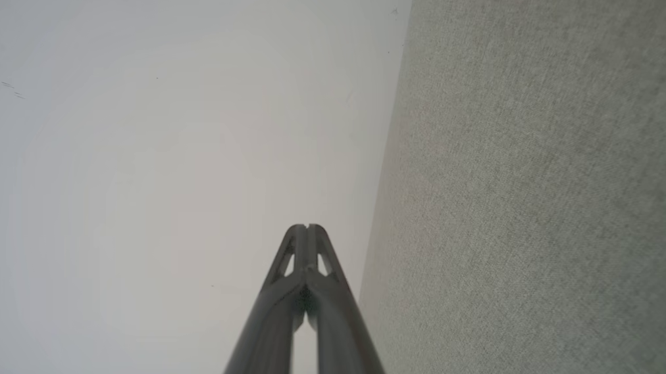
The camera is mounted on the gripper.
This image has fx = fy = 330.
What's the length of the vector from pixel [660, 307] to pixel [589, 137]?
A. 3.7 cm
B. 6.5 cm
B
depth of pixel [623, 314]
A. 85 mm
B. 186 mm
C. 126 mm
C
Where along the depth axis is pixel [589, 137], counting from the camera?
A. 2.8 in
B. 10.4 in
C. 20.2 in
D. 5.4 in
D
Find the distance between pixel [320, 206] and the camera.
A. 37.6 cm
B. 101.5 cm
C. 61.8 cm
C
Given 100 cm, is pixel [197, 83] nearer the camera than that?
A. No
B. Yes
B
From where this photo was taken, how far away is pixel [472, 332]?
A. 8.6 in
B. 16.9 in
A
